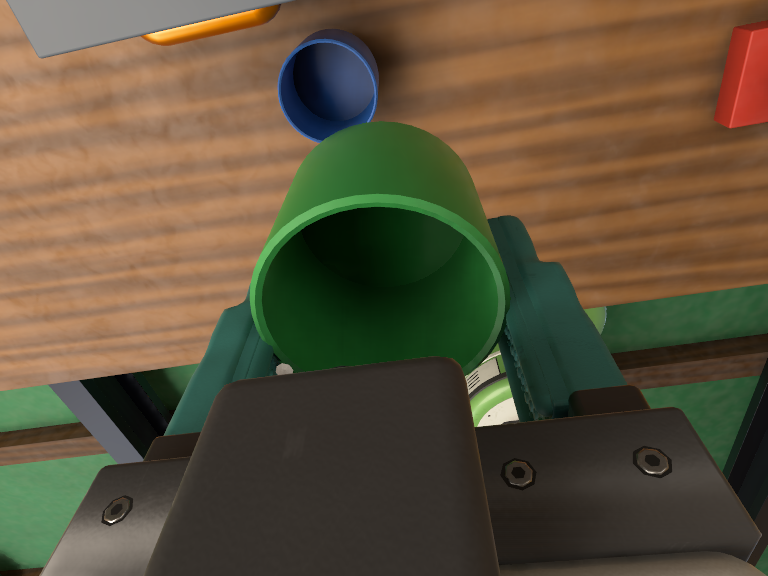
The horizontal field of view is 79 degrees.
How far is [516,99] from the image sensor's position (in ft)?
1.597

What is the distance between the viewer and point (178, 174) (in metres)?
0.537

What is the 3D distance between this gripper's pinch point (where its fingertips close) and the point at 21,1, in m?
0.342

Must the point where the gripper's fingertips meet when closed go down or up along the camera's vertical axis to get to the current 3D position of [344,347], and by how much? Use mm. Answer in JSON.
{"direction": "down", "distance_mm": 24}

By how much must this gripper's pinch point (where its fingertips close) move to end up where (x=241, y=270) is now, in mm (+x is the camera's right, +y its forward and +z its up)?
(-191, 456, 17)

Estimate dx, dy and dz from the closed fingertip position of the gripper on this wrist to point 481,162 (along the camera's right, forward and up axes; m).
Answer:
(0.107, 0.368, 0.136)

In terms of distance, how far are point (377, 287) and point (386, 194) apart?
0.078 metres

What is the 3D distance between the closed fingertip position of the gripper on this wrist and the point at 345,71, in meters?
0.379

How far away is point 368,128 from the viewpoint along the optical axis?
0.429 ft

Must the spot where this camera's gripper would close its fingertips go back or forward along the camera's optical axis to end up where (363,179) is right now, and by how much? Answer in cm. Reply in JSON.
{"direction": "back", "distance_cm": 5.7}

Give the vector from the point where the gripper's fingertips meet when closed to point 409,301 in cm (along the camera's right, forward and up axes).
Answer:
(0.6, 0.2, -1.1)

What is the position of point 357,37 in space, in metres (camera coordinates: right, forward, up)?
(-0.026, 0.450, 0.242)

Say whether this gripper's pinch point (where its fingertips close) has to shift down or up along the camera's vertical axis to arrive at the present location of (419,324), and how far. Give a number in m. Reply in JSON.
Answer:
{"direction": "down", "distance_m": 0.018}

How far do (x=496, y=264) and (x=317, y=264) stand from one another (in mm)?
76

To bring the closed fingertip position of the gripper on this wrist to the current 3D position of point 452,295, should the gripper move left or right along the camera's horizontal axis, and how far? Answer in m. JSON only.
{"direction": "right", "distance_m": 0.018}

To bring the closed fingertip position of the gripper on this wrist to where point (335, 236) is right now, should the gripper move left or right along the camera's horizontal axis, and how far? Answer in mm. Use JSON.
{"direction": "left", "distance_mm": 20}

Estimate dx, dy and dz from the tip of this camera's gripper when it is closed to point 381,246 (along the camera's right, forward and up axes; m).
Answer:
(-0.004, 0.002, 0.008)

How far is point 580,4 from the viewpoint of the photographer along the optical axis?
43.7 centimetres

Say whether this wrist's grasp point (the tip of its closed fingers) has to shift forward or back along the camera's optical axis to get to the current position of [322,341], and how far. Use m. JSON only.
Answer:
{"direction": "back", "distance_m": 0.021}

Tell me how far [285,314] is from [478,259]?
2.25 inches
